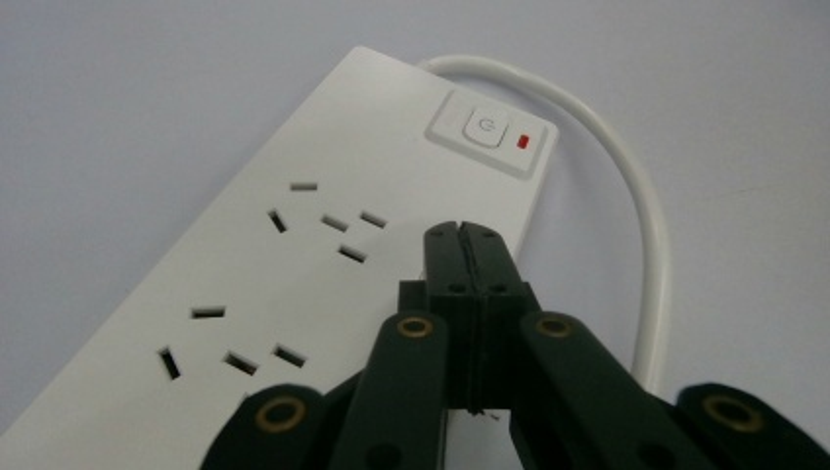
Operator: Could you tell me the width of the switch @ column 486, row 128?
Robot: 1.3 cm.
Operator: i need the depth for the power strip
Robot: 13.8 cm.
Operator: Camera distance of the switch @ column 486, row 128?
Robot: 14.7 cm.
